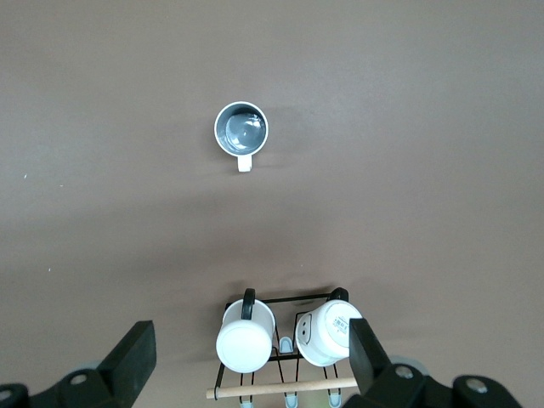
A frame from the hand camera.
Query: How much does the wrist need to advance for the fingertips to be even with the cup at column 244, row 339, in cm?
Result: approx. 26.1 centimeters
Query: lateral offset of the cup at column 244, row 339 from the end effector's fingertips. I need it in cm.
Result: left: 2.7 centimeters
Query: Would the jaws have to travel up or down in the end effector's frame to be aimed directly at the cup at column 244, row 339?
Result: down
